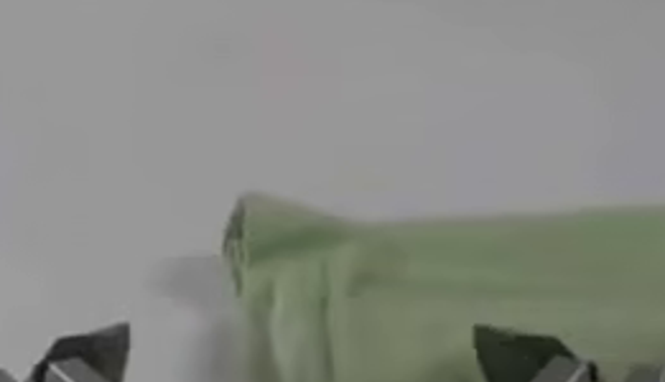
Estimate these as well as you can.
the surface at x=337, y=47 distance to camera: 434 millimetres
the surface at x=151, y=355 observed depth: 276 millimetres
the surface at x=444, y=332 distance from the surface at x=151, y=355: 97 millimetres
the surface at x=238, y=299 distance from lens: 297 millimetres
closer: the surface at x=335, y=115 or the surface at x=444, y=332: the surface at x=444, y=332
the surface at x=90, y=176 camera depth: 341 millimetres
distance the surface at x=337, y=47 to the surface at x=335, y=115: 62 millimetres
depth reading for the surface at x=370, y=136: 376 millimetres
